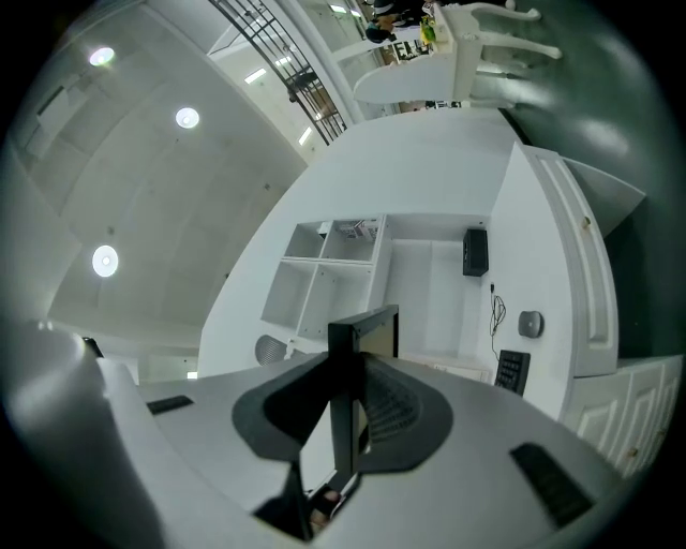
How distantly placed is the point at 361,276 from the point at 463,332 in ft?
1.986

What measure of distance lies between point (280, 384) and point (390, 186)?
130.7 cm

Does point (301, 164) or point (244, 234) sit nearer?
point (244, 234)

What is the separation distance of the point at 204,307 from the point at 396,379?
5095 millimetres

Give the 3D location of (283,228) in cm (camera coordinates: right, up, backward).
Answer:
(-64.1, 47.0, -156.7)

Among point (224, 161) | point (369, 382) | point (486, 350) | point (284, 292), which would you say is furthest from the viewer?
point (224, 161)

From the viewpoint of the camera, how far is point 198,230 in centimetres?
317.9

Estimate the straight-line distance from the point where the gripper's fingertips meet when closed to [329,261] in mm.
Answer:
757

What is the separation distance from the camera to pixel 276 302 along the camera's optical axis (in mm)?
1007

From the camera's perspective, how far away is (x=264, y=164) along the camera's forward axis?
4.245 meters

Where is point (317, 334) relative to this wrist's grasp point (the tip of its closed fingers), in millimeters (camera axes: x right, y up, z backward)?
(-160, -298, -811)

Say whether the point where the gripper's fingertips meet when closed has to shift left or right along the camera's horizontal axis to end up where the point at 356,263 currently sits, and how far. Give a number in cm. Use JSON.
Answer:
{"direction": "right", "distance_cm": 5.7}

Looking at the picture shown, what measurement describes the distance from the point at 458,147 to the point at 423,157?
1.038ft

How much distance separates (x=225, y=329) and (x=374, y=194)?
1.918 metres

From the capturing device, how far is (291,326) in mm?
1013

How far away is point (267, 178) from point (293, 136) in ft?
5.367

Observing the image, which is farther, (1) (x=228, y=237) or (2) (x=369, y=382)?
(1) (x=228, y=237)

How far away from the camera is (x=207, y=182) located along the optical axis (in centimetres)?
308.1

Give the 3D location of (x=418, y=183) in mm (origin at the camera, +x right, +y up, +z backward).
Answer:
(505, 633, -988)

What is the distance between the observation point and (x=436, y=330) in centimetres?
73.7

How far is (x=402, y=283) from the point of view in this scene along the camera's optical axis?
0.909 meters

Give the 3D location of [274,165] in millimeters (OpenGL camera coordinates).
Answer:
(-2353, 3612, -4520)

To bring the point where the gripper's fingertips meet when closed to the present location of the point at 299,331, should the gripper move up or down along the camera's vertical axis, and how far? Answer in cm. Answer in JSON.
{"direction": "down", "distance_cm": 23.8}

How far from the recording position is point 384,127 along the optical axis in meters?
1.536

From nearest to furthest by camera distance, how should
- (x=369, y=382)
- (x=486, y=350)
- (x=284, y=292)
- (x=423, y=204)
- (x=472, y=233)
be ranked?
(x=369, y=382) < (x=486, y=350) < (x=472, y=233) < (x=423, y=204) < (x=284, y=292)

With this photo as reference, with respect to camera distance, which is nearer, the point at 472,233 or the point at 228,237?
the point at 472,233

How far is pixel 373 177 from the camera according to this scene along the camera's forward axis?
122.4cm
